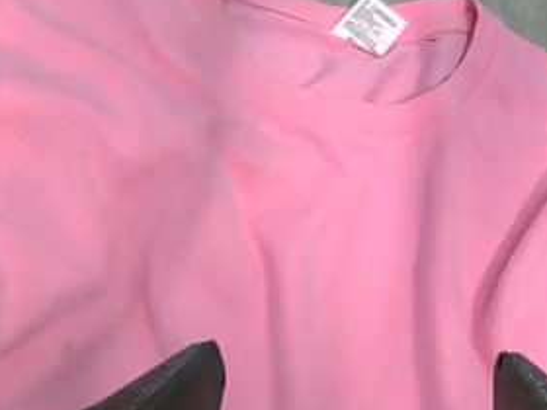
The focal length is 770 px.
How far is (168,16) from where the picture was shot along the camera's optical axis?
1.359 ft

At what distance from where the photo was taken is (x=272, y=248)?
0.377 m

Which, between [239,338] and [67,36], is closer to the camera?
[239,338]

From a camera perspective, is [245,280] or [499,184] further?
[499,184]

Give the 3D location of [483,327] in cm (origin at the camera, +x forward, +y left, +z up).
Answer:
(38.4, -10.9, -6.3)

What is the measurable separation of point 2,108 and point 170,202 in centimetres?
8.1

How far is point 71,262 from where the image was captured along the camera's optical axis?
1.124 feet

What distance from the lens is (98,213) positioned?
1.165 feet

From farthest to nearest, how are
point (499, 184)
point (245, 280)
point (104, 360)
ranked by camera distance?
point (499, 184)
point (245, 280)
point (104, 360)

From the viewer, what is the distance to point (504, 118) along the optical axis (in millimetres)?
450

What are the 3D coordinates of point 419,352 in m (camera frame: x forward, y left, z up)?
(0.373, -0.073, -0.074)

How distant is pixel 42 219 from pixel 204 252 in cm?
7.1

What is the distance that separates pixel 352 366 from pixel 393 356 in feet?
0.074

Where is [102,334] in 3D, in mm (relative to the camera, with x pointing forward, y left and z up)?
(338, 72, -56)

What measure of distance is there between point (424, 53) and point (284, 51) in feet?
0.285

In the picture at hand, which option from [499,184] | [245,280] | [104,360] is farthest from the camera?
[499,184]

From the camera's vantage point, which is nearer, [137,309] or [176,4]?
[137,309]

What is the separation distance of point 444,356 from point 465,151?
124 millimetres

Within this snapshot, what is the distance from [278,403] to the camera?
1.129 ft

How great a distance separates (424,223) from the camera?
15.93 inches

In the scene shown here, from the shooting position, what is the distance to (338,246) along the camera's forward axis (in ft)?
1.265

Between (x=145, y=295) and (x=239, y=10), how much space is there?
172 mm

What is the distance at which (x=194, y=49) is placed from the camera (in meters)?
0.413
